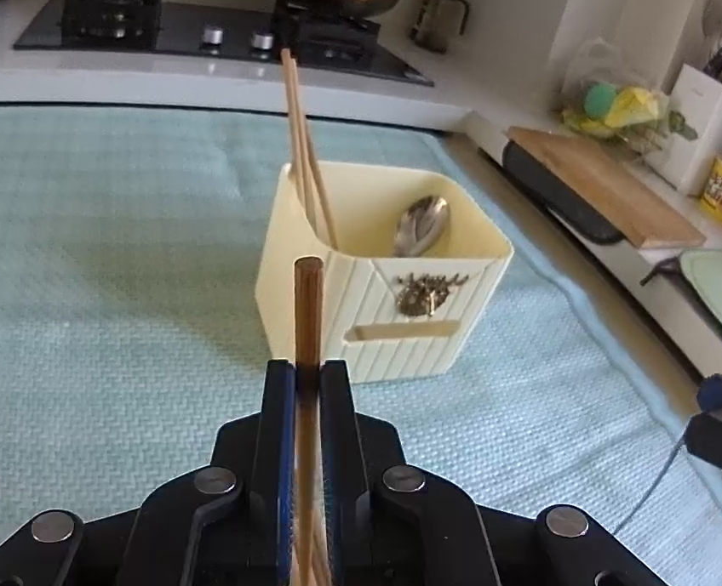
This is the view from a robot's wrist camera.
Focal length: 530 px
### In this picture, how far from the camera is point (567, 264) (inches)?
26.5 inches

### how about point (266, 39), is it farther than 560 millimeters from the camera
yes

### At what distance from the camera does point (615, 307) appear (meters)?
0.625 meters

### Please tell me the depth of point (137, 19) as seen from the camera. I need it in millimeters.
774 millimeters

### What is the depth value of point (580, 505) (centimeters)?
37.5 centimeters

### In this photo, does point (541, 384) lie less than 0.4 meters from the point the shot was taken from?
no

